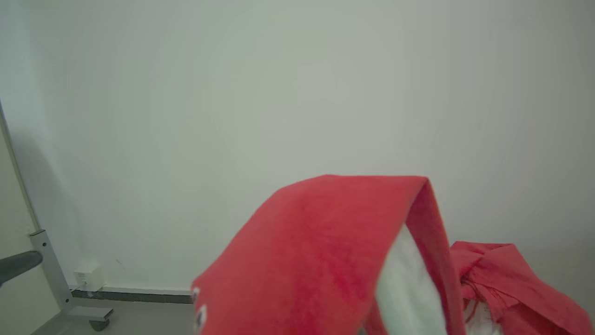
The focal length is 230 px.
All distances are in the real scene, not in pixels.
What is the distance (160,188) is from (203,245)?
0.781ft

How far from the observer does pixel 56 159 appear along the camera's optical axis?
2.514ft

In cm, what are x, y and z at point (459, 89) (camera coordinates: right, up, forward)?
(40.7, 24.3, 55.8)

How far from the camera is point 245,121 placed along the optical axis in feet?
2.143

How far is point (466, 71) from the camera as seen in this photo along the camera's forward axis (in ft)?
1.790

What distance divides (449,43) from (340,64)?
0.869ft

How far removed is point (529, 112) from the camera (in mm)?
546

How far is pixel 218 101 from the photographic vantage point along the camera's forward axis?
64.6 cm

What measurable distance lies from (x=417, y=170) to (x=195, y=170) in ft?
2.158

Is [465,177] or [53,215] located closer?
[465,177]

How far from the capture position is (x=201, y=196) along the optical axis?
73.3cm

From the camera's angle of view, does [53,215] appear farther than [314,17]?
Yes

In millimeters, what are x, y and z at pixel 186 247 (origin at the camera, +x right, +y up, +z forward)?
(-388, -214, 791)

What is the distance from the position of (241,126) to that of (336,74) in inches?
11.63

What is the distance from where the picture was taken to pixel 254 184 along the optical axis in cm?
70.1

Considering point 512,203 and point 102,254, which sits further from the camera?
point 102,254

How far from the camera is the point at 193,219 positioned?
2.489 ft
